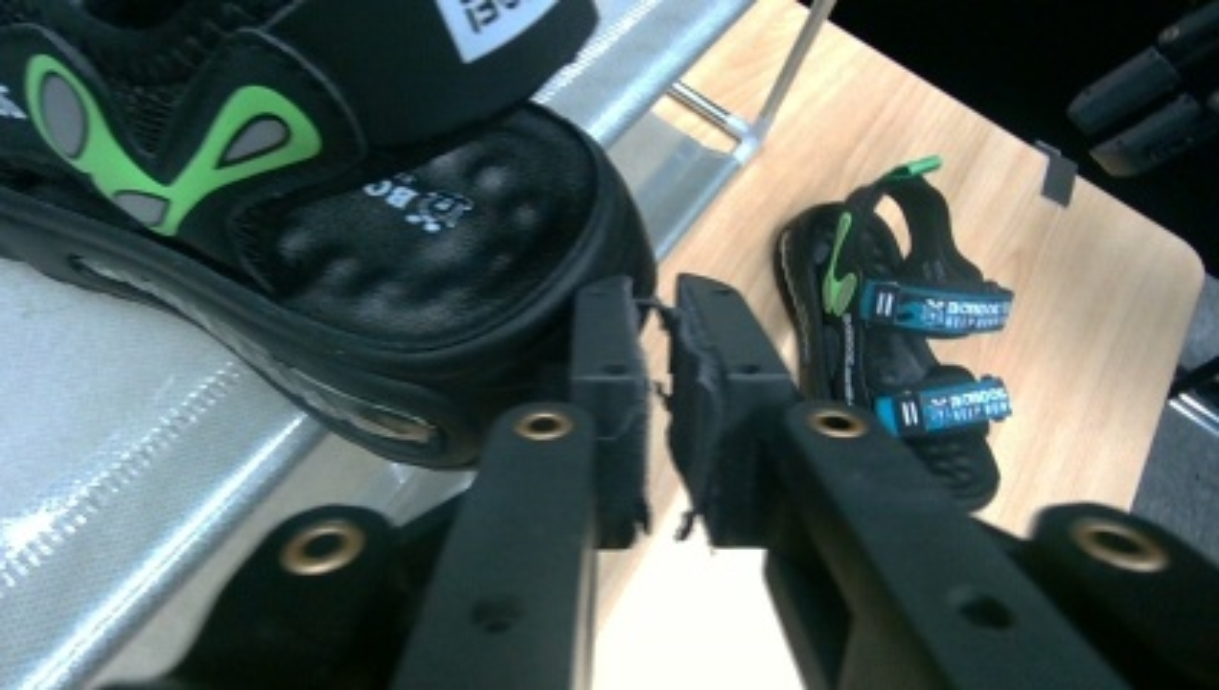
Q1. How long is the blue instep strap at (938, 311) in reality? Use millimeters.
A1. About 67 millimeters.

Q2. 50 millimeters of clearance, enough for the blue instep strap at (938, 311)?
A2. Yes.

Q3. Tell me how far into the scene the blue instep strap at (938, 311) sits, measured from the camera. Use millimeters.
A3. About 283 millimeters.

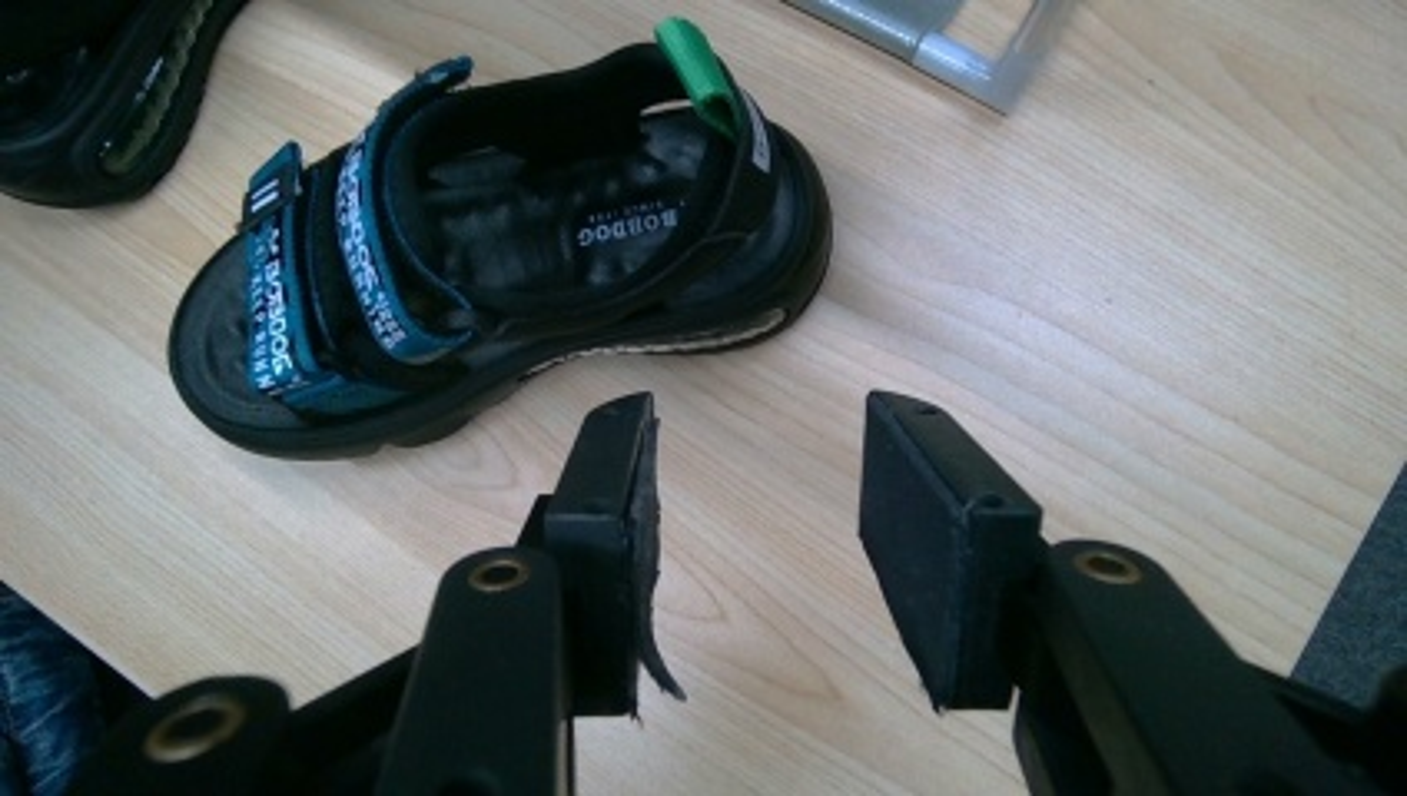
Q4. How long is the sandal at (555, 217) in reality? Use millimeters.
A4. About 182 millimeters.

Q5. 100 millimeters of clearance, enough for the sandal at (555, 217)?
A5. Yes.

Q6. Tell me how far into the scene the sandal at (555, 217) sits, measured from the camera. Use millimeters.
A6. About 206 millimeters.

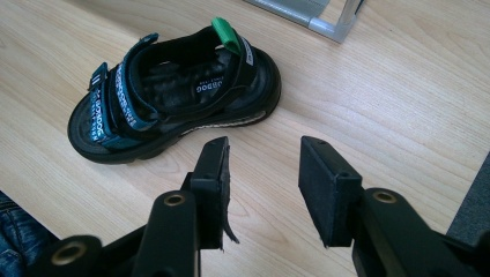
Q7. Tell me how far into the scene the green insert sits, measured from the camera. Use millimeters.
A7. About 144 millimeters.

